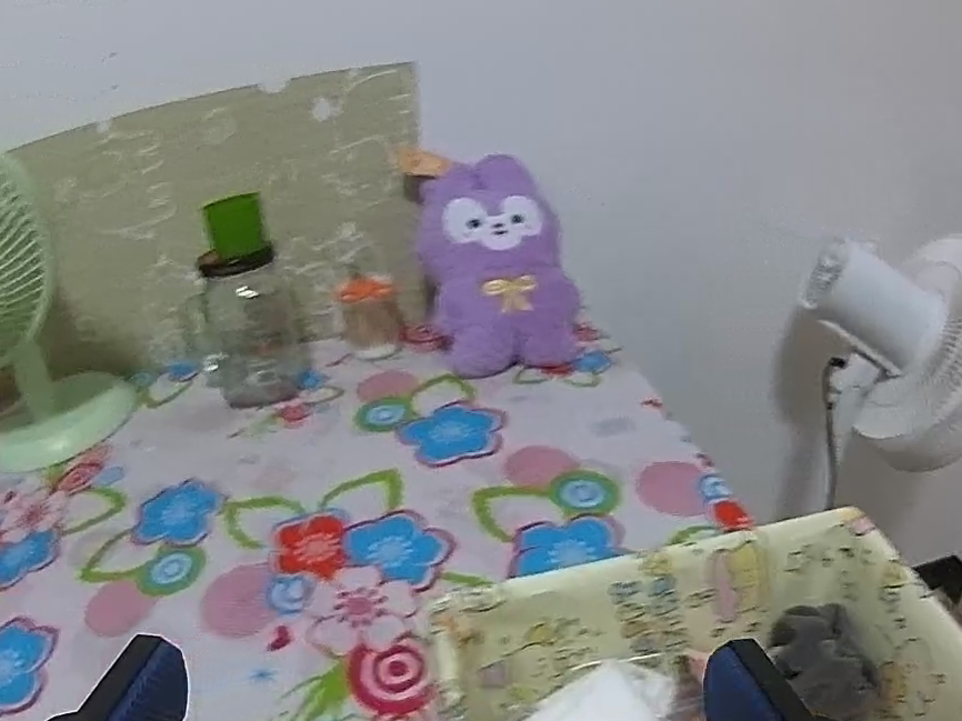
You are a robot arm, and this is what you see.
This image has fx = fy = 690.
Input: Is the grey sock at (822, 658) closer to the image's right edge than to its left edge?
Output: Yes
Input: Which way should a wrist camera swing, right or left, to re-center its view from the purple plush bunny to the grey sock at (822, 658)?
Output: Right
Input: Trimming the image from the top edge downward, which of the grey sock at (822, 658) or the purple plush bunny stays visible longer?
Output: The grey sock
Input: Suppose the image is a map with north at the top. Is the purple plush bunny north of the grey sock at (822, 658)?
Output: Yes
